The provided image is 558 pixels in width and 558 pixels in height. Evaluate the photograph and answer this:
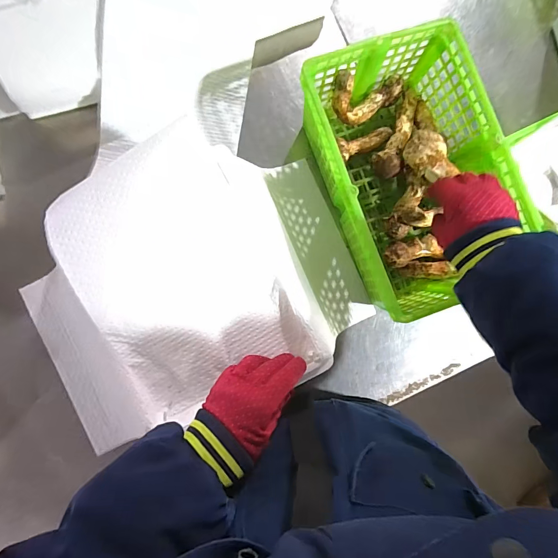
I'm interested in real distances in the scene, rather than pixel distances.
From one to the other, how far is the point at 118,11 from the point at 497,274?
0.554m

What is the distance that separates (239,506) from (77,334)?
1.125 ft

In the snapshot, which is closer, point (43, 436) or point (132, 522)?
point (132, 522)

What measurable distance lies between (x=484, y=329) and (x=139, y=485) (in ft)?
1.117

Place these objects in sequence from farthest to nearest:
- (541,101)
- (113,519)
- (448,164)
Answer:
1. (541,101)
2. (448,164)
3. (113,519)

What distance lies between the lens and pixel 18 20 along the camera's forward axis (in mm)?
426

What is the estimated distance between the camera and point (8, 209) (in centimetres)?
53.6

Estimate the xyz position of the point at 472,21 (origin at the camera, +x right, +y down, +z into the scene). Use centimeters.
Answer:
(31.9, -42.4, 55.9)

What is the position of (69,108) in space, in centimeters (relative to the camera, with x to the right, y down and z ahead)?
(-31.3, -25.4, 50.5)

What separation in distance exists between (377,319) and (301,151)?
28.7 centimetres

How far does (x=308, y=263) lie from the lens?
1.652 ft

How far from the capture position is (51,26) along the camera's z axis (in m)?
0.446

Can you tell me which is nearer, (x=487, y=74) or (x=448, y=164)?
(x=448, y=164)

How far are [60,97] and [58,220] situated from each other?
234 millimetres

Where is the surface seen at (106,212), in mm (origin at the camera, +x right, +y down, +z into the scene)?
(-190, -73, 373)

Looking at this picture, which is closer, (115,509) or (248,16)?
(115,509)

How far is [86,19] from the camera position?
0.462 meters

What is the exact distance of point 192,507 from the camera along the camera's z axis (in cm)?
26.8

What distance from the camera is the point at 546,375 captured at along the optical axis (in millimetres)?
284

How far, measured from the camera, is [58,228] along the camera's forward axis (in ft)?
1.228

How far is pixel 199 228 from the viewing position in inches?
15.82

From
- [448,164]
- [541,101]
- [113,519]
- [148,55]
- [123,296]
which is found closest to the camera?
[113,519]

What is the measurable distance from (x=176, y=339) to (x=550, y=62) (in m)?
0.728
